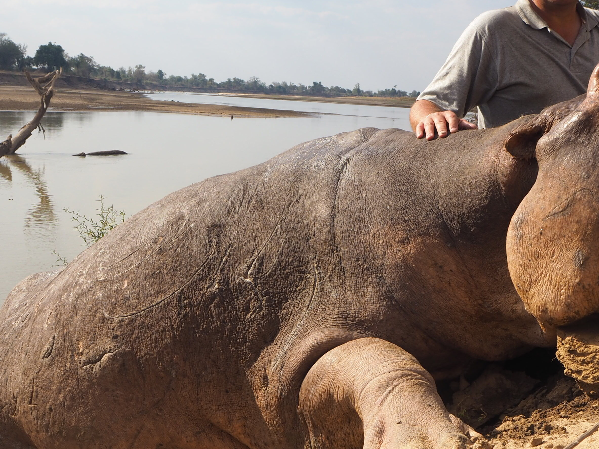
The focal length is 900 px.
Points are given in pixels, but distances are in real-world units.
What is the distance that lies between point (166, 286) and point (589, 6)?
29.6 m

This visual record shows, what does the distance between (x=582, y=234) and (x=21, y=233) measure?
1392 centimetres

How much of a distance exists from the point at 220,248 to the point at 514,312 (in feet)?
4.30

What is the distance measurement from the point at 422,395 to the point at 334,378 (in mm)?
467

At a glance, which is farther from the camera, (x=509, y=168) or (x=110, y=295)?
(x=110, y=295)

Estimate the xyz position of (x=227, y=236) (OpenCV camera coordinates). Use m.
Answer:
(-0.31, 0.05, 3.98)

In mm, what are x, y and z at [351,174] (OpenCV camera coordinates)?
(226, -213, 3864)

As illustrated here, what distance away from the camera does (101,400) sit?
13.5 feet

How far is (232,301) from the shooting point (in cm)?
387

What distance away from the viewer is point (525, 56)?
4.87 m

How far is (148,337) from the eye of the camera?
3.98 metres

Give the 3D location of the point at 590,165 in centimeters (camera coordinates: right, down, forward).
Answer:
(98, -20, 299)

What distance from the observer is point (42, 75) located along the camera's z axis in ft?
254

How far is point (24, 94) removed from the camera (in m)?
63.5

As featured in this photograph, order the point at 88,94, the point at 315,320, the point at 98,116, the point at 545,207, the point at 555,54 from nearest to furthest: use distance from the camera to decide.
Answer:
the point at 545,207, the point at 315,320, the point at 555,54, the point at 98,116, the point at 88,94

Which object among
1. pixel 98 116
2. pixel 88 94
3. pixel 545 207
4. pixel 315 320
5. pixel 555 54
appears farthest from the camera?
pixel 88 94

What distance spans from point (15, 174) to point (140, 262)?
2133 centimetres

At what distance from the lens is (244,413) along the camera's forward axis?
387 centimetres

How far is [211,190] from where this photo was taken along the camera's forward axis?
4.20m

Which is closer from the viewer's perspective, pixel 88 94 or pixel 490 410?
pixel 490 410

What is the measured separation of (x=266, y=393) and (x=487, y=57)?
2254 millimetres

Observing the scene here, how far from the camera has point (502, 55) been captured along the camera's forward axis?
15.9ft

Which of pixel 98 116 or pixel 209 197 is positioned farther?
pixel 98 116
